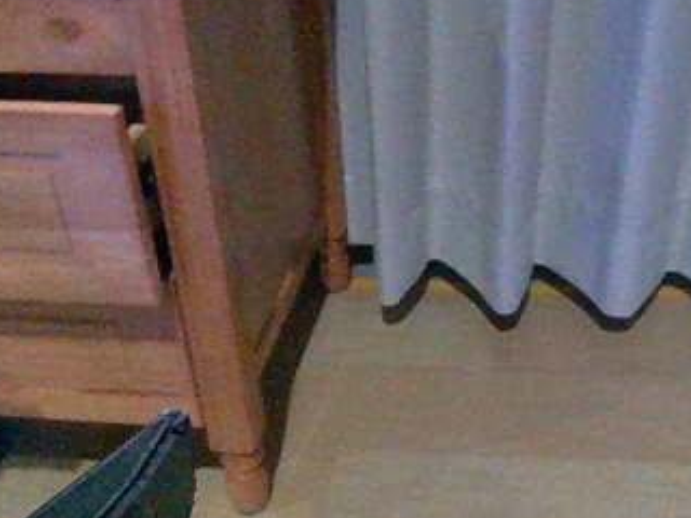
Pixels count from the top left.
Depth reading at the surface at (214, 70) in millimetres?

594 millimeters.

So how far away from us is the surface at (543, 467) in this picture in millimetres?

Close to 807 millimeters.

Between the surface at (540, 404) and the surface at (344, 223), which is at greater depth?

Farther: the surface at (344, 223)

